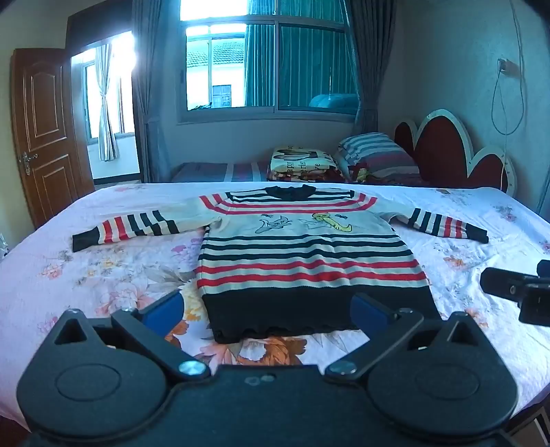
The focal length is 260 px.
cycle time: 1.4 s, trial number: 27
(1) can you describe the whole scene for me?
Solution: a striped top with red, black and light bands is laid flat with its sleeves out on a floral bed sheet. behind it are folded bedding, a window with dark curtains and an open brown wooden door. black gripper parts fill the bottom of the view, and another dark piece pokes in from the right.
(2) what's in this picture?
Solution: a long-sleeved striped top is spread out on a bed in a bedroom, with black gripper parts in the foreground.
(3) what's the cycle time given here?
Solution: 1.4 s
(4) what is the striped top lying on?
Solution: it's lying on a bed with a pale floral sheet.
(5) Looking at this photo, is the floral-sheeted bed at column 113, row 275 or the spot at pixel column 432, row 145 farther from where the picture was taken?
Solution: The spot at pixel column 432, row 145
